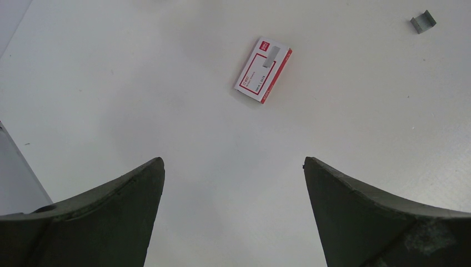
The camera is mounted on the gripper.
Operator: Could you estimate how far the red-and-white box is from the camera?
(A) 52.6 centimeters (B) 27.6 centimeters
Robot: B
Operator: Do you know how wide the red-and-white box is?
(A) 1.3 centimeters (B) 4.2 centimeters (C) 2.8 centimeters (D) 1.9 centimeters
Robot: B
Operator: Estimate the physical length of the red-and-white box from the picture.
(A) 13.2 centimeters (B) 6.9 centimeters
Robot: B
